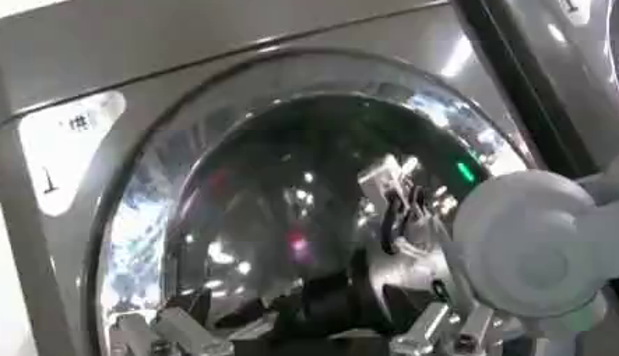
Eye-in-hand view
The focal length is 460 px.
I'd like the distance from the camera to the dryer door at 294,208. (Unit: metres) 0.531
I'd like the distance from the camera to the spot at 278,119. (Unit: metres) 0.537
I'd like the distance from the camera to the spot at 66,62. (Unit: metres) 0.520
